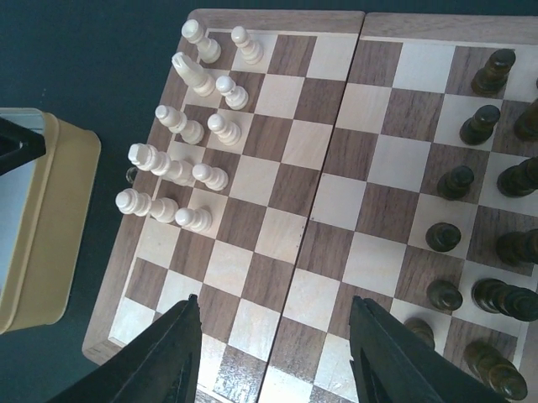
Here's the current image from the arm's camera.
remaining fingertip advance to the checkered wooden board at pixel (236, 264): 105 millimetres
the checkered wooden board at pixel (236, 264) left-right relation to gripper: left
